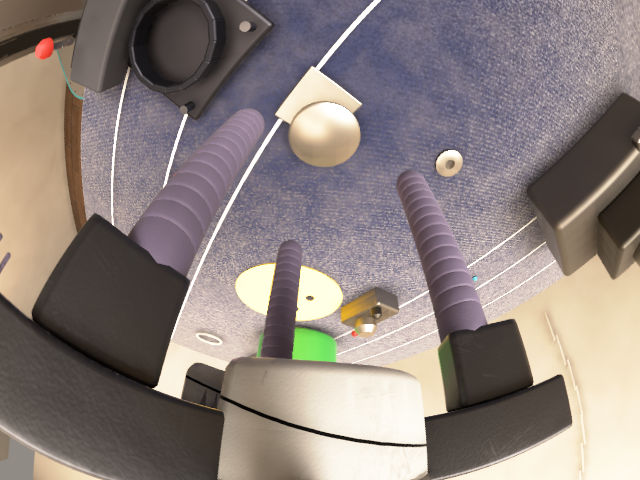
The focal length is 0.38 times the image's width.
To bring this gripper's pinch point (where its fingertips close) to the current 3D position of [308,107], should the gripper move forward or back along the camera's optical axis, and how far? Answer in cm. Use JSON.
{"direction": "forward", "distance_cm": 11.8}

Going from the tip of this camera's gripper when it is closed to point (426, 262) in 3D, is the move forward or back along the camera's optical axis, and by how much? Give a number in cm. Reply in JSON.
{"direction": "back", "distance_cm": 5.3}

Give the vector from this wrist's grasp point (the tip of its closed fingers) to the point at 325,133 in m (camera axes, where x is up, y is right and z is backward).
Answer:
(0.099, 0.008, -0.143)

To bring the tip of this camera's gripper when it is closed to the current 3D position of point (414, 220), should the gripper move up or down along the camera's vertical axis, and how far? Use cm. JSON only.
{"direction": "down", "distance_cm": 2.3}

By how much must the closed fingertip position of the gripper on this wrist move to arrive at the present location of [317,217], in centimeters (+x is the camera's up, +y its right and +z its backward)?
(0.6, -0.3, -26.1)

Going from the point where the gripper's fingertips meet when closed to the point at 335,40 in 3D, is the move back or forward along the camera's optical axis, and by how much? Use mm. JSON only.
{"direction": "forward", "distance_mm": 71}

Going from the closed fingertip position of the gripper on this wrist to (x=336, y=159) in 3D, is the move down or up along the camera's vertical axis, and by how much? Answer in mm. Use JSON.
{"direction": "up", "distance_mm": 74}

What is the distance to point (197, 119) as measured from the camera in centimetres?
26.5

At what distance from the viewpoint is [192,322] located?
0.762 metres

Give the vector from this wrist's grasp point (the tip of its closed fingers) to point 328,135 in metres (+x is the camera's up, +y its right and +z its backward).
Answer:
(0.097, 0.012, -0.145)

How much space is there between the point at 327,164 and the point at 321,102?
0.085 metres

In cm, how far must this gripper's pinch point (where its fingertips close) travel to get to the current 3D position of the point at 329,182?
21.9

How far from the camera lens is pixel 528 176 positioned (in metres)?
0.306

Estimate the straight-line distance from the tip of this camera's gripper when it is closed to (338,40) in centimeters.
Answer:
20.2

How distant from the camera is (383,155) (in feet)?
1.029

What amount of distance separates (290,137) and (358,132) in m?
0.084

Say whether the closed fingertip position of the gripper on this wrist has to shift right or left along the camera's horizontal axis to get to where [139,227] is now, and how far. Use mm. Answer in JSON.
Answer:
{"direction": "left", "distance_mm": 36}

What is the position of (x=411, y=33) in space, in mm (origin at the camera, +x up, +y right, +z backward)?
(233, 103, -193)

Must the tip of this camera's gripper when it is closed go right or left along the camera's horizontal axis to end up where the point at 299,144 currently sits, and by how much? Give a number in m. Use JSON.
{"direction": "left", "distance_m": 0.024}

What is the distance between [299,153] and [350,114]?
0.082m
